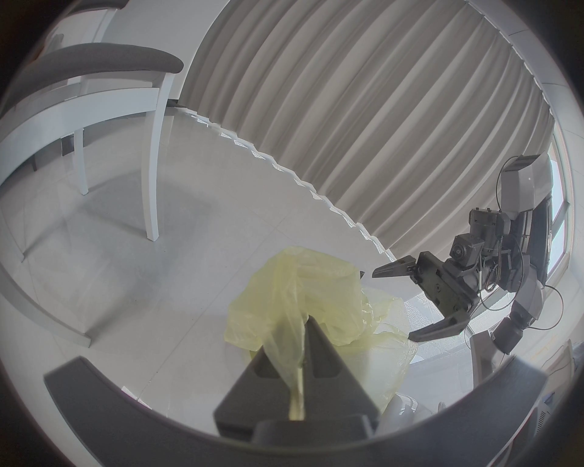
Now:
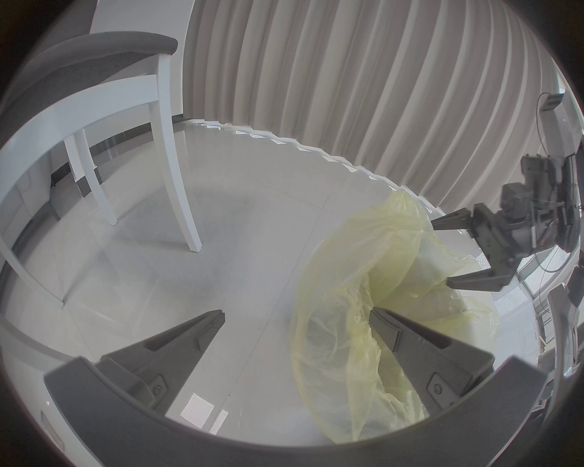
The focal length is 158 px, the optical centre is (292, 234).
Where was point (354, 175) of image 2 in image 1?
[316, 203]
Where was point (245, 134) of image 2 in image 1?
[229, 139]
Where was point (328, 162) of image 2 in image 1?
[297, 185]
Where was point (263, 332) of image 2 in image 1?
[196, 324]
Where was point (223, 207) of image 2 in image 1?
[186, 205]
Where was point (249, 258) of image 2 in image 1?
[198, 257]
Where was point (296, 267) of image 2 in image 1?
[237, 275]
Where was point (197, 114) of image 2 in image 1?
[191, 106]
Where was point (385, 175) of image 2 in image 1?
[345, 210]
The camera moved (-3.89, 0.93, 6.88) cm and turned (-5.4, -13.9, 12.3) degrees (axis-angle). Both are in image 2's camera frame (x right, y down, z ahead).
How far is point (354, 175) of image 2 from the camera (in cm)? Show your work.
In image 1: (316, 203)
Lens distortion: small
Without the rotation = (316, 203) rotated by (5.4, 13.9, -12.3) degrees = (349, 175)
Shift in x = 349 - 354 = -5 px, too small to triangulate
Depth by eye ≈ 102.1 cm
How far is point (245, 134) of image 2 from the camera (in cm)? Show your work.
In image 1: (229, 139)
Lens distortion: too large to triangulate
Depth by eye ≈ 119.3 cm
